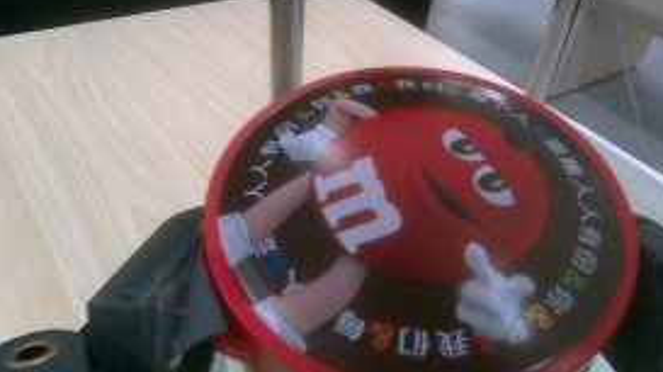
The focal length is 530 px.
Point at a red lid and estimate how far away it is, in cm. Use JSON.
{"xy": [421, 234], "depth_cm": 7.8}
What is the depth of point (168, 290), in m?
0.070
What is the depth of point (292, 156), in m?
0.088
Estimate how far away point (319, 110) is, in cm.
9.5
